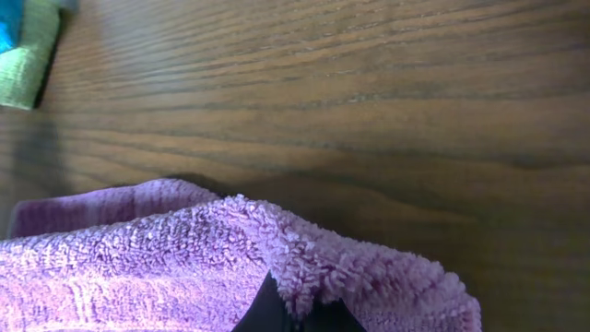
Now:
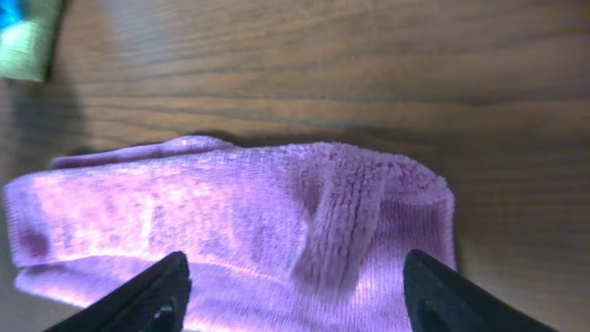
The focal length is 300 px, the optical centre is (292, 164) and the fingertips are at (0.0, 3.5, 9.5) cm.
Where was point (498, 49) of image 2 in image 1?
[546, 96]
